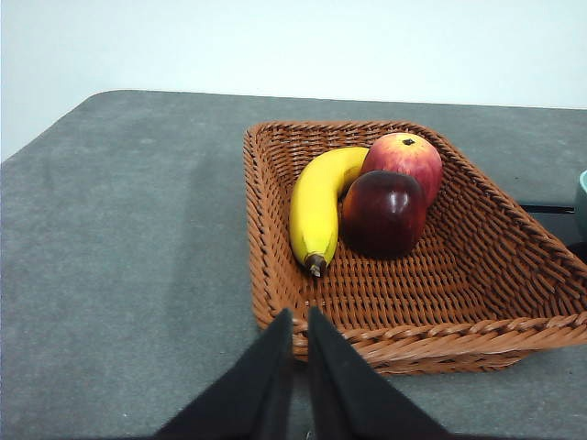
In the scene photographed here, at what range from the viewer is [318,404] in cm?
10.3

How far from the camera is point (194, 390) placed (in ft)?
0.754

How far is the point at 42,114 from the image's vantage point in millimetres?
697

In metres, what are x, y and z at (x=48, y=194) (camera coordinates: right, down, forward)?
(-0.237, -0.024, 0.393)

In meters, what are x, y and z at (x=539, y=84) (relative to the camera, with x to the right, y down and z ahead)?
(0.407, -0.231, 0.712)

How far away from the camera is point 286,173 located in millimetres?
417

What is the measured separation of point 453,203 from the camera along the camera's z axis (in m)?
0.350

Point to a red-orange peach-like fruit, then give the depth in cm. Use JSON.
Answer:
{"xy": [404, 158], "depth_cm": 33.8}

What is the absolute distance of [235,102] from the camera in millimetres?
662

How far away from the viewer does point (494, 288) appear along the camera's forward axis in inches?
11.24

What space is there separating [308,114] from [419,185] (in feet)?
1.175

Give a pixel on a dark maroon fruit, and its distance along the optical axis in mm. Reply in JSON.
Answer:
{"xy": [382, 213], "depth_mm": 295}

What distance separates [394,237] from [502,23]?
53.7 cm

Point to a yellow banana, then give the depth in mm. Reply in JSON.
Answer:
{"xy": [319, 206], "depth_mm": 314}

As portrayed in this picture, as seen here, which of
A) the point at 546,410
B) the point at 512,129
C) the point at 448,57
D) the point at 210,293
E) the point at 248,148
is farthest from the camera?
the point at 448,57

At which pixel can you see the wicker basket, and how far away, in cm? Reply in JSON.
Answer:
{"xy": [459, 275], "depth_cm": 31.2}

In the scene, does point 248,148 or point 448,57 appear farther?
point 448,57

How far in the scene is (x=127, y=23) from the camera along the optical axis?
2.058ft

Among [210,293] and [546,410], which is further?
[210,293]

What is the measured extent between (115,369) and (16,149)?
662 millimetres

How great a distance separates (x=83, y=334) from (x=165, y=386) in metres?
0.068
